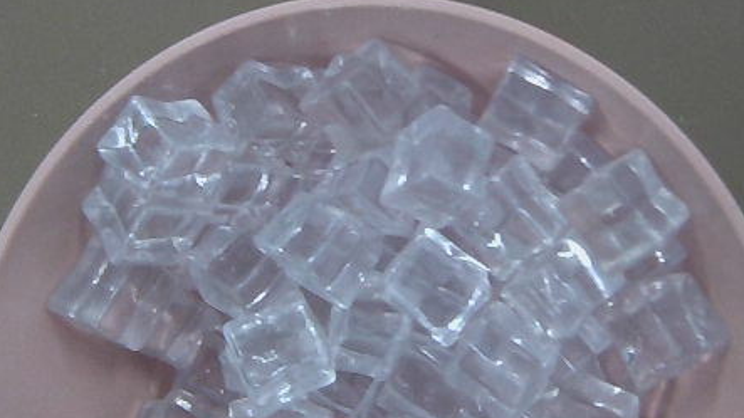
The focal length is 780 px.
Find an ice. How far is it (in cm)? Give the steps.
Location: (435, 282)
Endpoints: (400, 252), (473, 314)
Span in the image = √((473 - 400)² + (314 - 252)²) = 96 px
Actual span ≈ 2.7 cm
Depth = focal length × actual span / span in the image = 780 × 2.7 / 96 = 21.9 cm
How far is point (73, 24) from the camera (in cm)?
29.8
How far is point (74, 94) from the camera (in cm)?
29.6
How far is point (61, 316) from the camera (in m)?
0.21
